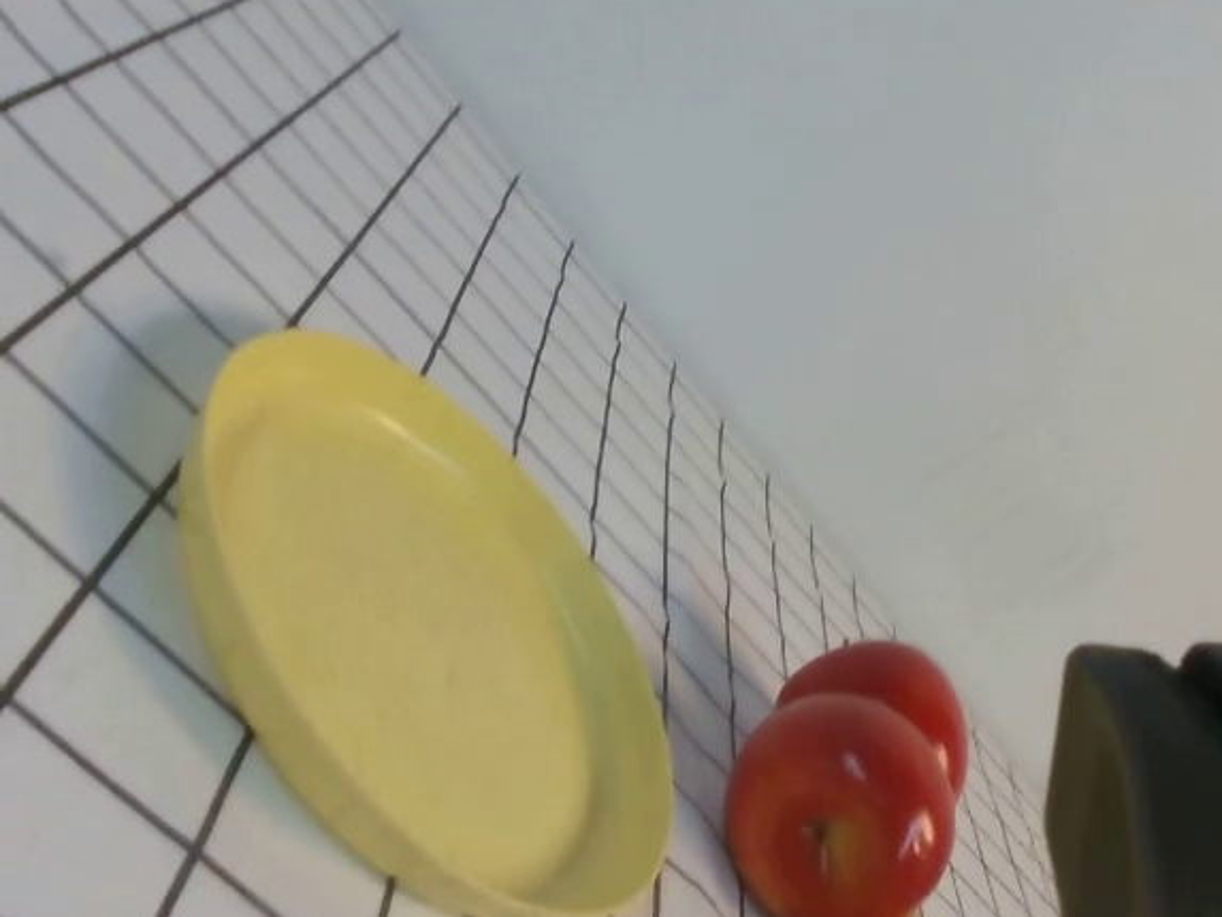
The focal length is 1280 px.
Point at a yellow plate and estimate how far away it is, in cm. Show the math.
Position in the image: (423, 649)
Endpoints: (241, 348), (585, 912)
Span in the image = √((585 - 241)² + (912 - 348)²) = 661 px
True span ≈ 17.8 cm
Distance from the camera = focal length · true span / span in the image = 1280 · 17.8 / 661 = 34.5 cm
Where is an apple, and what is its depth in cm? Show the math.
Position in the image: (841, 805)
Endpoints: (754, 732), (922, 899)
Span in the image = √((922 - 754)² + (899 - 732)²) = 237 px
True span ≈ 7.9 cm
Distance from the camera = focal length · true span / span in the image = 1280 · 7.9 / 237 = 42.7 cm
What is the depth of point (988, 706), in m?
0.895
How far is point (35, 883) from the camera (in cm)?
23.0
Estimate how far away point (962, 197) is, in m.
0.740
